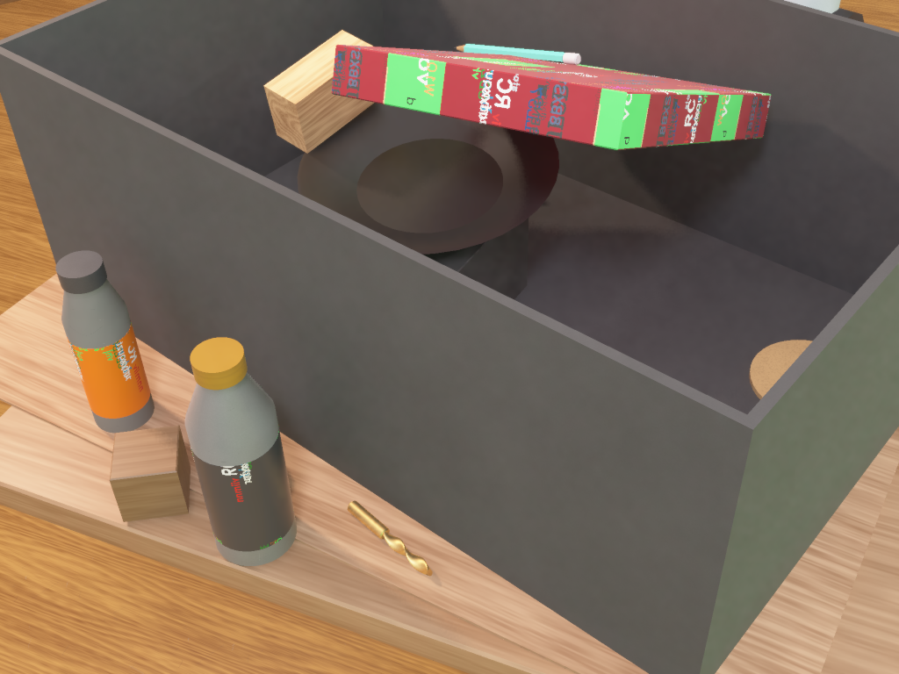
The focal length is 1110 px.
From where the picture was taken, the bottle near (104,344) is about twenty-nine inches away.
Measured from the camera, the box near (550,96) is twenty-six inches away.
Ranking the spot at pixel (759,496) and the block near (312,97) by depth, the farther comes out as the block near (312,97).
